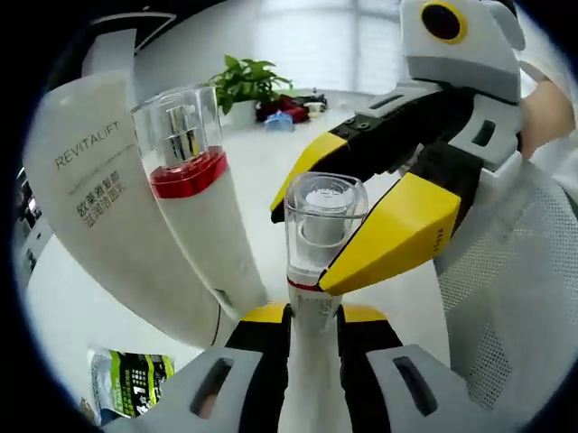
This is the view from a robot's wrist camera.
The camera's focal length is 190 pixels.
Q1. the depth at the potted plant at pixel (239, 79) (cm)?
A1. About 62.9cm

Q2. Point (441, 266) and the red collar at pixel (193, 185): which one is nearer to the camera?
A2. The red collar at pixel (193, 185)

Q3. Point (390, 295) closer than point (316, 81)? (Y/N)
A3. Y

Q4. camera-to-point (312, 83) minus camera-to-point (162, 167) (cm)?
A4. About 162.5cm

